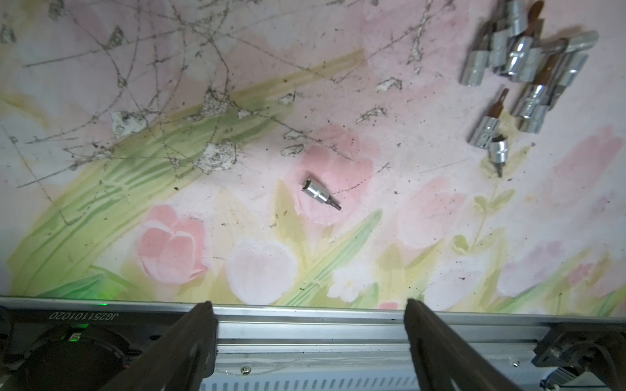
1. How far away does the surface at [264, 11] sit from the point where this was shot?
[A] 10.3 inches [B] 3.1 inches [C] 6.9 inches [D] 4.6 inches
D
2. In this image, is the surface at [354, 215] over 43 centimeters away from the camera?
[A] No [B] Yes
A
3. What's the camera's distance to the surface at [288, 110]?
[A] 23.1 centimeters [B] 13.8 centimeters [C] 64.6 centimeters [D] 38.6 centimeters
B
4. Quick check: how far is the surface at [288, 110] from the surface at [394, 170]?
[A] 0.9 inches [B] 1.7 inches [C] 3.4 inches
C
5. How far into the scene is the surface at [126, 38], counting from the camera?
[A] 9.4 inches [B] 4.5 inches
B
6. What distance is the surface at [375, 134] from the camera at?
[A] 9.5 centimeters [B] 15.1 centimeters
B
